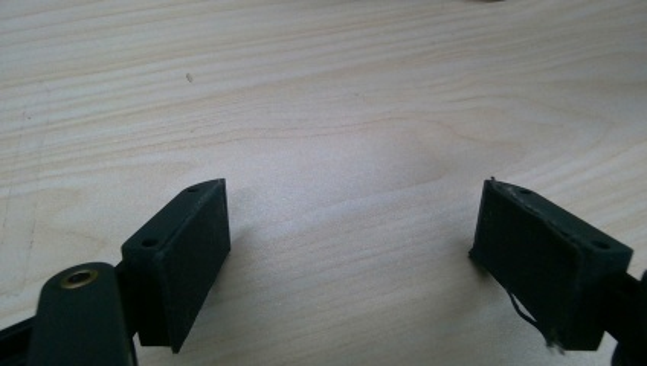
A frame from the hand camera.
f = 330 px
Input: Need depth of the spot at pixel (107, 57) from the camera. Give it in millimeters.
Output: 146 mm.
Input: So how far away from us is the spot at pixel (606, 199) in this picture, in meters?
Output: 0.111 m.
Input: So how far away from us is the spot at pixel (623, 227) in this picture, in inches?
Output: 4.2 in.
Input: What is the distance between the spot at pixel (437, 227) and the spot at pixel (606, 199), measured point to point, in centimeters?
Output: 6.0 cm.
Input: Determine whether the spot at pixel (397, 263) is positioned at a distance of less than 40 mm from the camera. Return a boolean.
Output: False
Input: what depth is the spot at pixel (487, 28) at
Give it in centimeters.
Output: 15.4 cm.
